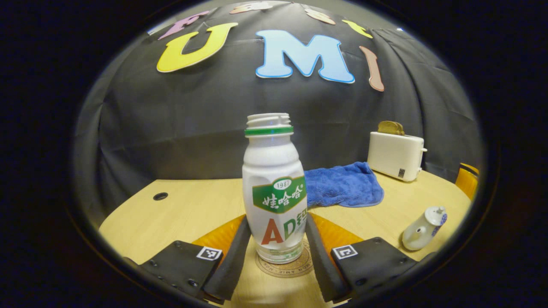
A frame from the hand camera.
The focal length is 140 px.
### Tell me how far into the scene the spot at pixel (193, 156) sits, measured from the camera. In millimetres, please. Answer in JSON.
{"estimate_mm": 401}

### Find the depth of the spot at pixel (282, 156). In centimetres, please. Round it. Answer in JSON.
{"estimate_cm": 9}

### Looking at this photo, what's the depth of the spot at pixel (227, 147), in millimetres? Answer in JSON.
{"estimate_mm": 406}

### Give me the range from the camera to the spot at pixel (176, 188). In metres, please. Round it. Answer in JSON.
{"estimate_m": 0.36}

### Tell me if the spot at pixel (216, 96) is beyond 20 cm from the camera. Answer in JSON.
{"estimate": true}

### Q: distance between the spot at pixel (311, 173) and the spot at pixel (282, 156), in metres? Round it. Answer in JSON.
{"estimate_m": 0.32}

